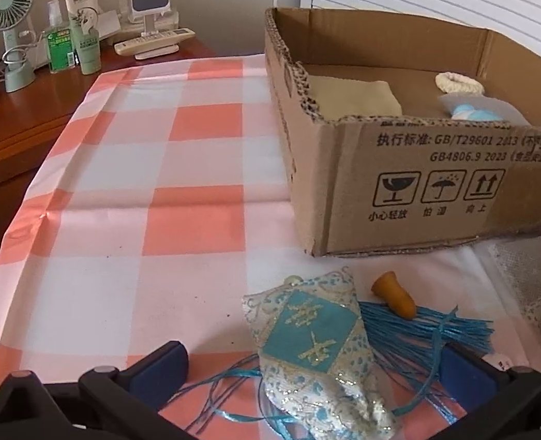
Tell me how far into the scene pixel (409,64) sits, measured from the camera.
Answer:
37.1 cm
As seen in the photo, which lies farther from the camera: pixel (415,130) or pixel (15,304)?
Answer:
pixel (15,304)
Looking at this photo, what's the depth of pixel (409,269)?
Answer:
18.8 cm
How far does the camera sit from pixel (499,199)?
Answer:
17.6 cm
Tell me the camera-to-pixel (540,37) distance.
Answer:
40.7 cm
